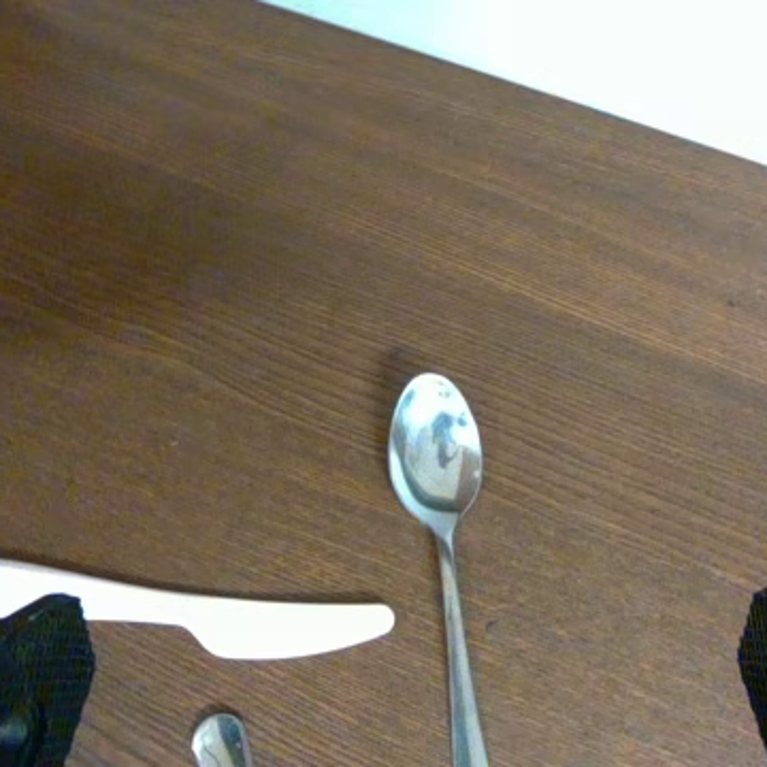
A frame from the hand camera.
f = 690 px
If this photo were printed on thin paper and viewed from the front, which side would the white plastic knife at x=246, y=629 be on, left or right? Left.
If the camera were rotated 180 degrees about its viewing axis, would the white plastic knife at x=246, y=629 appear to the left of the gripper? No.
